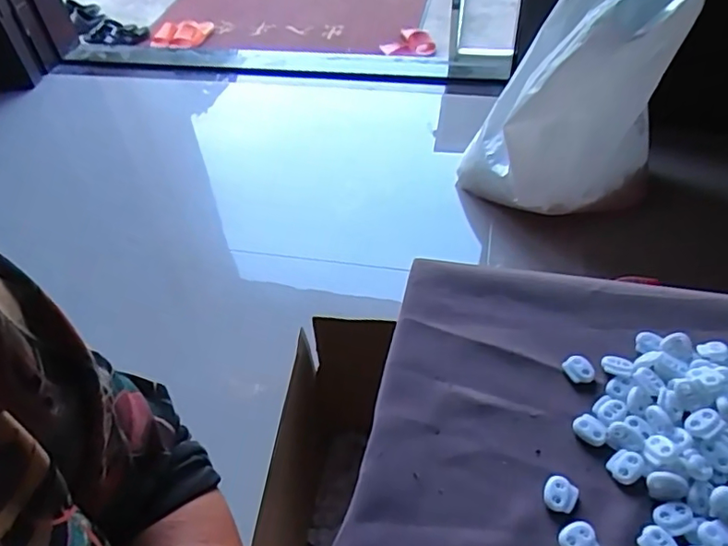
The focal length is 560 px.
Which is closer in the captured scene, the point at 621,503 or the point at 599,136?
the point at 621,503

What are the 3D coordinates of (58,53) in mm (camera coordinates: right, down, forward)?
(-1194, -856, 2169)

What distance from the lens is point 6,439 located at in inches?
7.81

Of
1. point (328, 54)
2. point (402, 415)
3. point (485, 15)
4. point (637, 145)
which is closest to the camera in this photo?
point (402, 415)

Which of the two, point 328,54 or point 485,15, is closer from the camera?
point 328,54

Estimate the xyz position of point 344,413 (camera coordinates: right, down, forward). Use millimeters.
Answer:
(-36, 258, 1028)

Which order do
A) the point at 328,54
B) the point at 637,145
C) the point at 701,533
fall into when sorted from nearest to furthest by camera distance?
the point at 701,533 → the point at 637,145 → the point at 328,54

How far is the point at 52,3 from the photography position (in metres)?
2.115

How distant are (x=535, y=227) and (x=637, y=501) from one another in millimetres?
1106

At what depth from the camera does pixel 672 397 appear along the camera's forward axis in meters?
0.383

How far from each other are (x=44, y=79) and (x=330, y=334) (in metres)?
1.910

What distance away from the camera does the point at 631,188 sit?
132.2cm

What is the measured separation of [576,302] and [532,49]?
2.723 feet

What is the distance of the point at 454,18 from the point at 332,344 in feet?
6.269

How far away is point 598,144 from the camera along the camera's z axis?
1091 mm

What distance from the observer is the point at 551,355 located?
429 mm

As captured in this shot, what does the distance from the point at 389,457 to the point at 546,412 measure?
116 mm

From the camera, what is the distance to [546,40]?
1.068 m

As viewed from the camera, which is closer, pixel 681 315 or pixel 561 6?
pixel 681 315

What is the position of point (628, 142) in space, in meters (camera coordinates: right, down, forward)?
(0.524, -0.258, 1.121)

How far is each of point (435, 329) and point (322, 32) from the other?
2514 millimetres

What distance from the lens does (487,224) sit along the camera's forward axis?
1481mm

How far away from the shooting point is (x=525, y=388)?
1.364 feet
